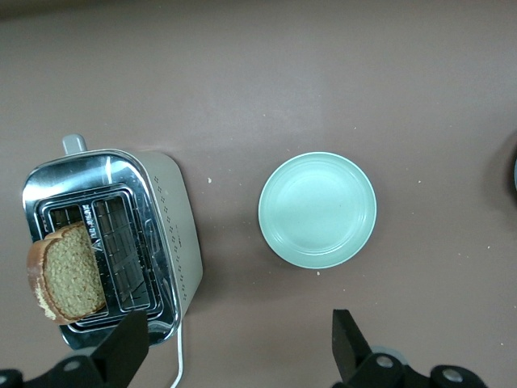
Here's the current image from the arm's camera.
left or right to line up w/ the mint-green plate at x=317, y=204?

right

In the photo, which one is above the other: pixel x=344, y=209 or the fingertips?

pixel x=344, y=209

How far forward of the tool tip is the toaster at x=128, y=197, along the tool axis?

~19.8cm

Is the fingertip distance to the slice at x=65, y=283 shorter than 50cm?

yes

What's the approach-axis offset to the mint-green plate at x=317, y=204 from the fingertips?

~38.1cm

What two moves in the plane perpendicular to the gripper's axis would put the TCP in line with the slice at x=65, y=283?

left by 20.6cm and down by 4.8cm

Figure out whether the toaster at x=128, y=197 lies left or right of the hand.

left

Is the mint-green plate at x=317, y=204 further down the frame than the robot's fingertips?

no

